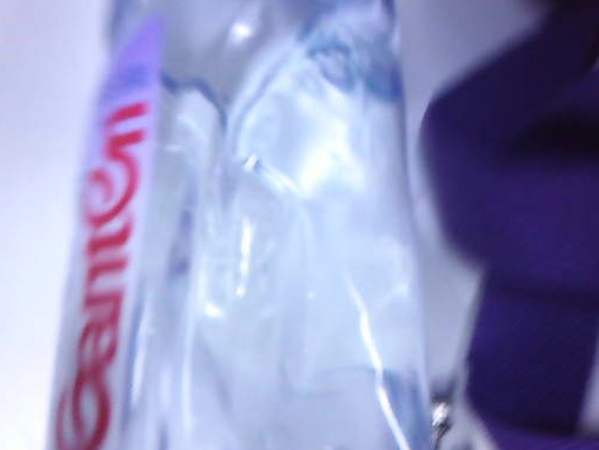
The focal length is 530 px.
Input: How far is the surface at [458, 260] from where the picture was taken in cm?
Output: 17.0 cm
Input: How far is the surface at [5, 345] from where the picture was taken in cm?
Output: 16.8 cm
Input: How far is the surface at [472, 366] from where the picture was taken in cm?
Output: 15.2 cm
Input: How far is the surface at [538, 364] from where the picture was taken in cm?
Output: 14.1 cm
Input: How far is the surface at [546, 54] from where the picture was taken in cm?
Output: 13.7 cm
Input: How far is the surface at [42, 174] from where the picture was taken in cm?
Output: 16.3 cm
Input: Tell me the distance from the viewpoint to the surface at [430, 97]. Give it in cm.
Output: 16.4 cm
